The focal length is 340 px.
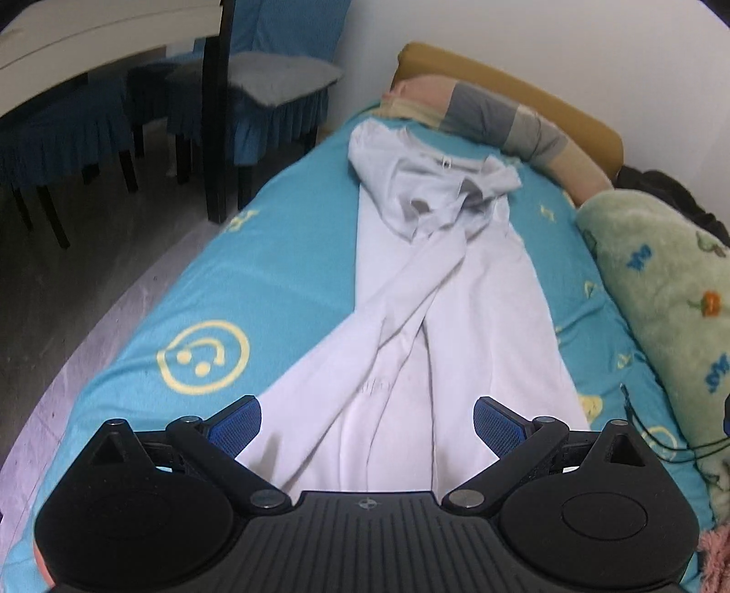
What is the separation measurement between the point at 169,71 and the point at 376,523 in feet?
3.774

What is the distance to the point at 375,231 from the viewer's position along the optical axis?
1.255 feet

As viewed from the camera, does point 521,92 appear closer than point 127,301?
No

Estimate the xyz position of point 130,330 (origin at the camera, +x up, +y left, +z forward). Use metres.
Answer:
(-0.028, 0.553, 0.652)

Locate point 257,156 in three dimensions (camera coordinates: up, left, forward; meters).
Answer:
(0.451, 0.311, 0.841)

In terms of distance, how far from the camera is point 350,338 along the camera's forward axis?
0.268 m

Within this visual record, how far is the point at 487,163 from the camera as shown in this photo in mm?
548

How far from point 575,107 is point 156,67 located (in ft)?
4.640

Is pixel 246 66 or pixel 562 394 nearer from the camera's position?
pixel 562 394

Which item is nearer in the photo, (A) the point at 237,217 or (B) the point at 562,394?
(B) the point at 562,394

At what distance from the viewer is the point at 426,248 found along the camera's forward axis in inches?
14.02

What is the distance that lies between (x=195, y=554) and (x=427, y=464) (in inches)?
8.25

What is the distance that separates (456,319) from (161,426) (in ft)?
0.880

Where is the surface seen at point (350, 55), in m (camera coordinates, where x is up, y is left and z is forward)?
(0.975, 0.068, 0.990)

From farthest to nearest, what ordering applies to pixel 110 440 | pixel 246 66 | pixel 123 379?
pixel 246 66 → pixel 123 379 → pixel 110 440

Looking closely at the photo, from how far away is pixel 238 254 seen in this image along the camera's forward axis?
0.338 m

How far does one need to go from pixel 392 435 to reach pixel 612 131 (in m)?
1.281

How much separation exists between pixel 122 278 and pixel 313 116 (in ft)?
2.529

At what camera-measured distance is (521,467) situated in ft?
0.227

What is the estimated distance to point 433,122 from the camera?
0.684 meters

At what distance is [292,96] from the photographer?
2.394ft

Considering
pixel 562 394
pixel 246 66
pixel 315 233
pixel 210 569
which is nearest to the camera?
pixel 210 569

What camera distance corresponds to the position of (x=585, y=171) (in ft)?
2.189
